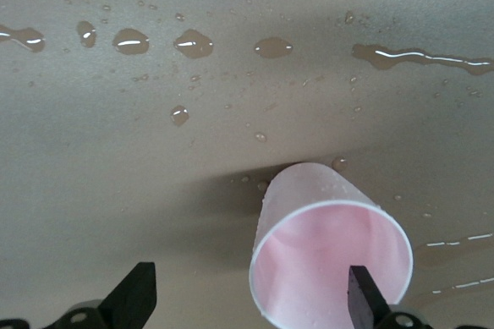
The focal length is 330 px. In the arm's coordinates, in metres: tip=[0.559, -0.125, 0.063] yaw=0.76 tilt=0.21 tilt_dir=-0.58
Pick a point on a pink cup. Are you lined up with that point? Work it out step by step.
Pink cup: pixel (320, 227)
Spot straight below the gripper: (252, 283)
Gap right in the picture ≈ 0.045 m
Gap up in the picture ≈ -0.005 m (measured parallel to the ground, though from here the point appears above the landing spot)
Picture right, in the arm's axes = (cos(yaw), sin(yaw)) = (cos(0.76), sin(0.76)) = (0.725, 0.689)
Picture up, in the arm's axes = (-sin(yaw), cos(yaw)) = (-0.689, 0.725)
Move = gap right × picture right + gap up × picture up = 0.045 × (0.725, 0.689) + (-0.005) × (-0.689, 0.725) = (0.036, 0.027) m
New position = tip + move = (0.559, -0.125) + (0.036, 0.027) = (0.595, -0.098) m
Distance to move = √(0.036² + 0.027²) = 0.045 m
Lined up (within 0.02 m)? 0.045 ≥ 0.02, so no
